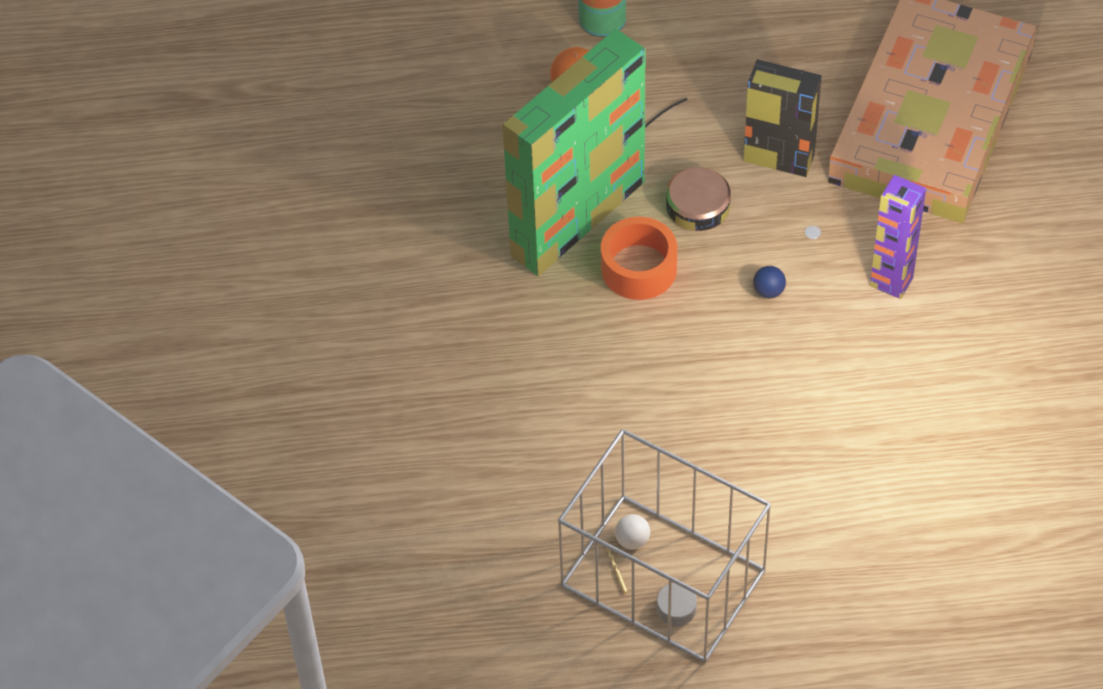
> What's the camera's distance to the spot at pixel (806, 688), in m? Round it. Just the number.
3.3
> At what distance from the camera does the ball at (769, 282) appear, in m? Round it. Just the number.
3.6
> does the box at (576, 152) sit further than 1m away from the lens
yes
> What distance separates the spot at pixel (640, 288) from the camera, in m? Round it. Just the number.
3.6
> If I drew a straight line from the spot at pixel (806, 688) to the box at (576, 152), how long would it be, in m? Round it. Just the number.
0.7
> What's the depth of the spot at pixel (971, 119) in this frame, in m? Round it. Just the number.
3.7
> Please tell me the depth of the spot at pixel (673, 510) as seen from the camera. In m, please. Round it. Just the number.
3.4
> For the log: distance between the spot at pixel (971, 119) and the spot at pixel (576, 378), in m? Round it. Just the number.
0.6
